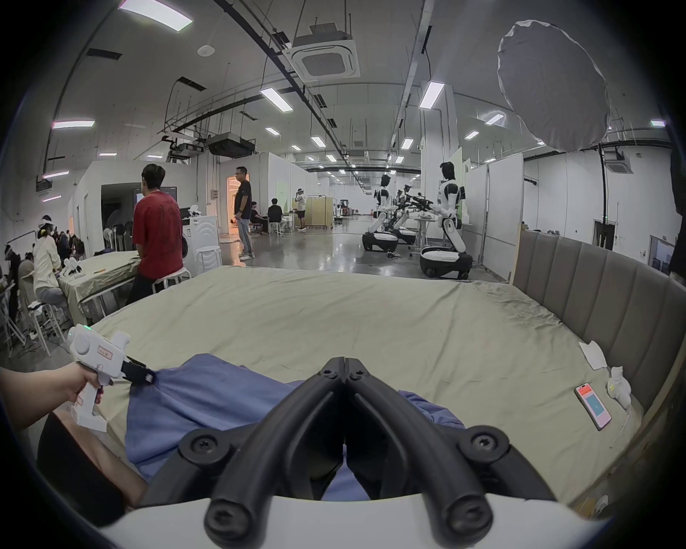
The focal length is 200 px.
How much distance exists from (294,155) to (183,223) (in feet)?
23.00

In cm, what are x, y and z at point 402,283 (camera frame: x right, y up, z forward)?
(30.6, -4.8, 101.5)

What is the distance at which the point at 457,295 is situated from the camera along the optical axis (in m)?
0.87

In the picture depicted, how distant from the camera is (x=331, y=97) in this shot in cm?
539.7

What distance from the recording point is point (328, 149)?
24.490 ft

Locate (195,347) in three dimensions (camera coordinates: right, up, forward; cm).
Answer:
(-42.3, -20.9, 46.1)

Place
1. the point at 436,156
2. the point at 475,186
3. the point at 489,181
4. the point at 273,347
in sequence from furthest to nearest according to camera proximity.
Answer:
the point at 436,156
the point at 475,186
the point at 489,181
the point at 273,347

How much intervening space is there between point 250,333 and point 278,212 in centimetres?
637.2

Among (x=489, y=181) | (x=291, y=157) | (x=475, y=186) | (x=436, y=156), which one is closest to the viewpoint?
(x=489, y=181)

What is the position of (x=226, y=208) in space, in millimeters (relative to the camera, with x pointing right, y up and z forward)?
(-4553, 2603, 6884)

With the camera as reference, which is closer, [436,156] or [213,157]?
[436,156]

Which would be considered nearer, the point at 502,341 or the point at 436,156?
the point at 502,341

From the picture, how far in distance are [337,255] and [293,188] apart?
16.470ft

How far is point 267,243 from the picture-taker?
17.027 ft

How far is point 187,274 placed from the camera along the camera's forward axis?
136.5 cm

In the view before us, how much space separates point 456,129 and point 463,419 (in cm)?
719.3

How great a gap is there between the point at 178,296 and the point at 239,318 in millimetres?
466

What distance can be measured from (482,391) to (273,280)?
1008 mm

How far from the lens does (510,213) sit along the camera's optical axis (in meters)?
2.08

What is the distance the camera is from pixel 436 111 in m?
4.55

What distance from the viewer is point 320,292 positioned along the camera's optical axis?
897 millimetres

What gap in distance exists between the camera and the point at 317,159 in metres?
7.60
